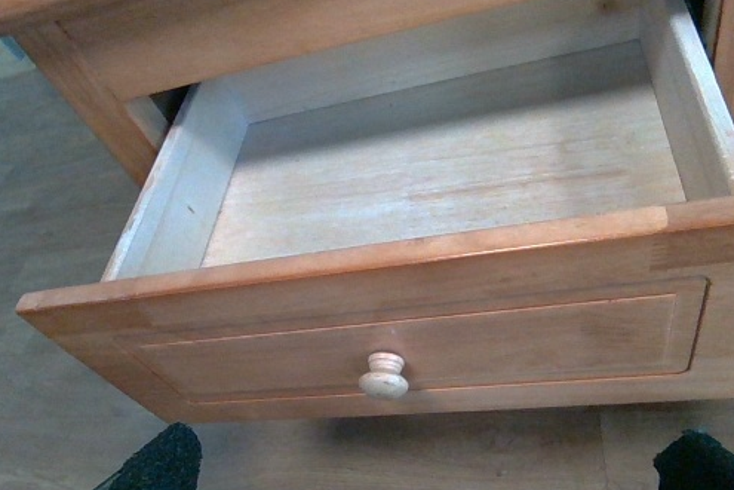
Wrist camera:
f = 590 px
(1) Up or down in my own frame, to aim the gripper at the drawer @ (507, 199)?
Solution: Down
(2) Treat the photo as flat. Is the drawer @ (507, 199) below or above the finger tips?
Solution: Above
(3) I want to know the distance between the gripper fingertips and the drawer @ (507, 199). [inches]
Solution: Approximately 12.5 inches
